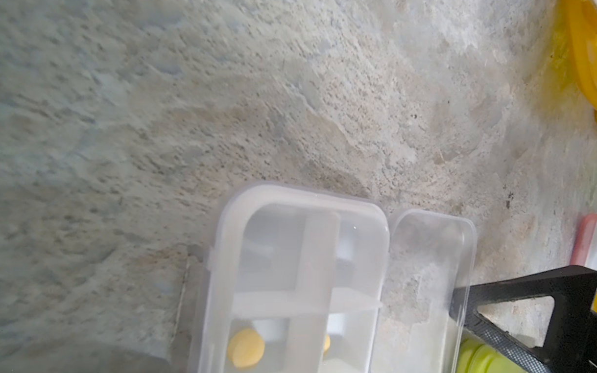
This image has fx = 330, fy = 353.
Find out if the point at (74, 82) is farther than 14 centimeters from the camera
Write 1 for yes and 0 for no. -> 0
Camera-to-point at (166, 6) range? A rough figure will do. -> Depth: 9 centimeters.
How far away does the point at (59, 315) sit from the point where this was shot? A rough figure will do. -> 8 centimeters from the camera.
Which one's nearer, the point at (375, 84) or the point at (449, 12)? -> That's the point at (375, 84).
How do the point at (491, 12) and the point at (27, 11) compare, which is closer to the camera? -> The point at (27, 11) is nearer.
